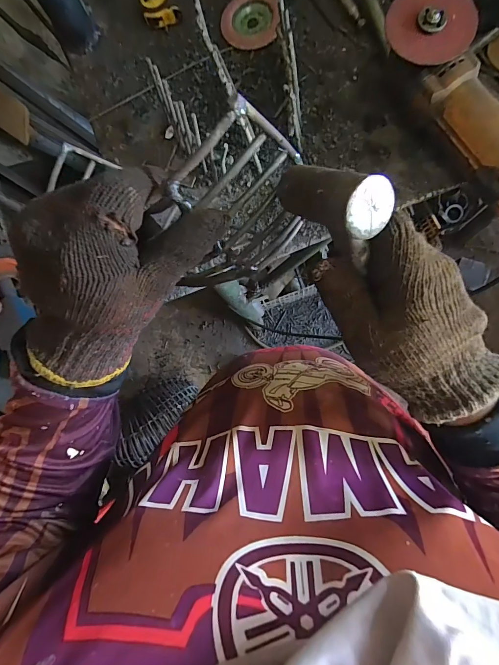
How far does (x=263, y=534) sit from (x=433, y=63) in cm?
47.8

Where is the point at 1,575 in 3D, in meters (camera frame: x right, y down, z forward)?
(-0.154, 0.150, 0.217)

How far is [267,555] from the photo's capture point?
7.50 inches

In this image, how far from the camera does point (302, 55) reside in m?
0.476

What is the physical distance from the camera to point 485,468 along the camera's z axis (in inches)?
9.45

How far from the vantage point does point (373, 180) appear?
0.538ft

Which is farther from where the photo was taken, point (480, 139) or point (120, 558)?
point (480, 139)

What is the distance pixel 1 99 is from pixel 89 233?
3.535 feet

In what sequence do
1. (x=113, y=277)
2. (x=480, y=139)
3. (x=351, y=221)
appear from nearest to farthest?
(x=351, y=221)
(x=113, y=277)
(x=480, y=139)

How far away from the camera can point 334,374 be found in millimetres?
333

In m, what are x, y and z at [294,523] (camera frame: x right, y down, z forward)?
(0.027, 0.117, 0.213)

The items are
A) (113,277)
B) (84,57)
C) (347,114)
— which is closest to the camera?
(113,277)

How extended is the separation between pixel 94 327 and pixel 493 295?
146.4 centimetres

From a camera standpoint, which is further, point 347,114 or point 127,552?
point 347,114

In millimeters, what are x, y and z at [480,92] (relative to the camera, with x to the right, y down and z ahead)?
(250, -259, 372)

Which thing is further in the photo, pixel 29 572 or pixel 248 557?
pixel 29 572

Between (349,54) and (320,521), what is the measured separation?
56.3cm

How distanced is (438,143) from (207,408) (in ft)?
1.398

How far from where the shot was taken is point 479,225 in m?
1.178

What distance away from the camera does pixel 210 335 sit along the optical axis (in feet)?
4.523

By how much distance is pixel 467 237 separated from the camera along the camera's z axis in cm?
120.7

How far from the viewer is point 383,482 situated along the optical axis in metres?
0.238

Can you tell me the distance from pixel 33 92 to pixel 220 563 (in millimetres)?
1311
